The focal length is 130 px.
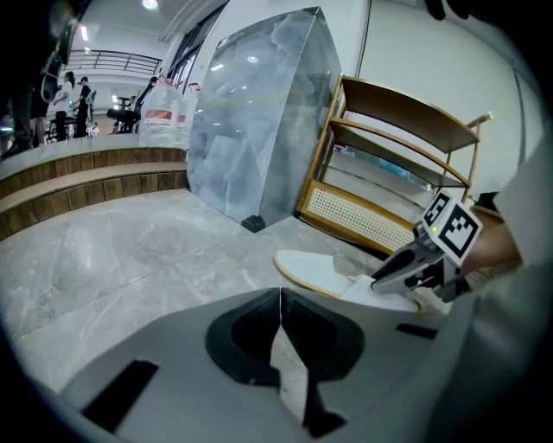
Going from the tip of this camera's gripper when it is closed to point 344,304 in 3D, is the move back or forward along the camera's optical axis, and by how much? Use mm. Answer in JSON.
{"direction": "back", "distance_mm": 40}

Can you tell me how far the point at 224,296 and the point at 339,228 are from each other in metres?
0.484

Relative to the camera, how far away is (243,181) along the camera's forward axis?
38.3cm

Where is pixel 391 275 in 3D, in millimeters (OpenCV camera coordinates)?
(184, 87, 161)

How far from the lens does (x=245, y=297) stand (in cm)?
8.7

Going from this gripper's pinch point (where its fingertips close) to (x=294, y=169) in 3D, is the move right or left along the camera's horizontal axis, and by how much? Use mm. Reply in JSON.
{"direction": "right", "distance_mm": 52}

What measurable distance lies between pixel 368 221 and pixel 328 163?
17.62 inches

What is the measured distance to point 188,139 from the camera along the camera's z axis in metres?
0.783

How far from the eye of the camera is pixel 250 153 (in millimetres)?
344

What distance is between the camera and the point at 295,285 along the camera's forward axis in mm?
267

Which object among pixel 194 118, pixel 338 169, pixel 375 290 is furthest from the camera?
pixel 338 169

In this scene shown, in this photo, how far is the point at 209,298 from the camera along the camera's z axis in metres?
0.191

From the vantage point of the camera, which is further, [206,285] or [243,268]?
[243,268]

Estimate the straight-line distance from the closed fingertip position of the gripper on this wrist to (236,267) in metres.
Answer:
0.197

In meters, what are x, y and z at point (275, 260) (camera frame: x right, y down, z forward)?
(-0.006, 0.098, 0.317)

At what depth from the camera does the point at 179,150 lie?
73.3cm

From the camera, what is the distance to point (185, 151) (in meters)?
0.746

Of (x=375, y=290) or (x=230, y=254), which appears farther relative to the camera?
(x=230, y=254)

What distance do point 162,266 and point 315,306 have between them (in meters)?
0.292

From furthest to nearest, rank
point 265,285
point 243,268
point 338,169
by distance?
point 338,169 → point 243,268 → point 265,285

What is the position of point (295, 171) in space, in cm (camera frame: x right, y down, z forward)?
(6.9, -18.9, 46.9)

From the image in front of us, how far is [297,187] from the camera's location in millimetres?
547

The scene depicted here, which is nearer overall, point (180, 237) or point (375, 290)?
point (375, 290)

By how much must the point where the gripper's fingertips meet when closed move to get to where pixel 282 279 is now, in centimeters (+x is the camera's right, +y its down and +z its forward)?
(0.4, 7.5, 16.9)

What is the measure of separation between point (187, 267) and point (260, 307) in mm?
233

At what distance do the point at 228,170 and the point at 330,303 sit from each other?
44.9cm

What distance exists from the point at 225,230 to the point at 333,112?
2.050 ft
